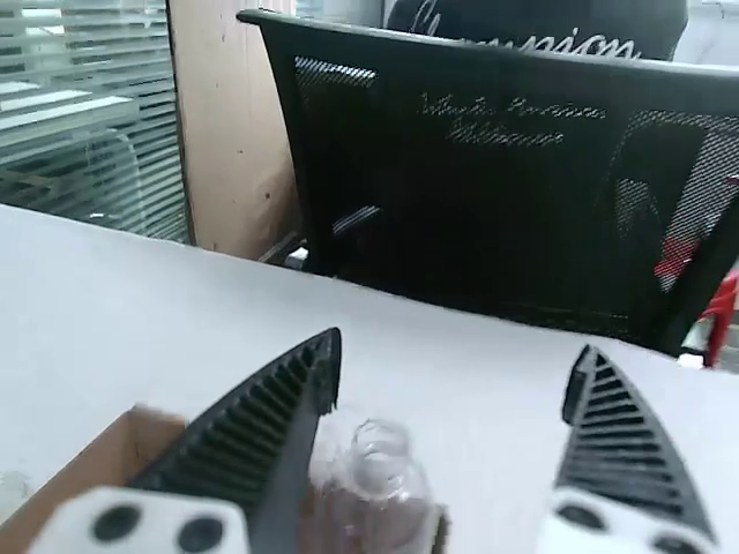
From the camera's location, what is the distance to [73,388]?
0.34m

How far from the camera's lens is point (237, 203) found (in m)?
1.32

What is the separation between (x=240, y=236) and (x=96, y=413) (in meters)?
1.07

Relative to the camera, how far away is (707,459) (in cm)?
29.5

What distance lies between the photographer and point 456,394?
337 mm

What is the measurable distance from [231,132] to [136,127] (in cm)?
22.8

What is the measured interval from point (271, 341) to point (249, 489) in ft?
1.00

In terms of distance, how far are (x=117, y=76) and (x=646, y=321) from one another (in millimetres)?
967

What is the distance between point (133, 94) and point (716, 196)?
98.4 centimetres

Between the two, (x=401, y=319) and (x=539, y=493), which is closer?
(x=539, y=493)

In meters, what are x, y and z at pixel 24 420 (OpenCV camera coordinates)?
(-0.202, 0.090, 0.314)

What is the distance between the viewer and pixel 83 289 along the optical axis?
44.3 centimetres

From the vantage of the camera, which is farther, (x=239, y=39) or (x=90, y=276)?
(x=239, y=39)

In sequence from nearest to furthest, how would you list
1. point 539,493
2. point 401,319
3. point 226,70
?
point 539,493 → point 401,319 → point 226,70

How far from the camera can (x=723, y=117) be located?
1.378 feet

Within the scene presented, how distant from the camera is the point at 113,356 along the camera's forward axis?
1.208ft

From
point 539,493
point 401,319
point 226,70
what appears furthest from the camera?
point 226,70

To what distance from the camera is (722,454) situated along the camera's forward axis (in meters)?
0.30

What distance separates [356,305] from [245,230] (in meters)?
1.01

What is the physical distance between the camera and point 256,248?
144.8 cm

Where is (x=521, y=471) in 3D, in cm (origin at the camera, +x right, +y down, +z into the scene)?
(8.6, 10.9, 28.4)

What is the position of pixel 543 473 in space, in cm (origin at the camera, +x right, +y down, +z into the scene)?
(9.7, 11.0, 28.4)
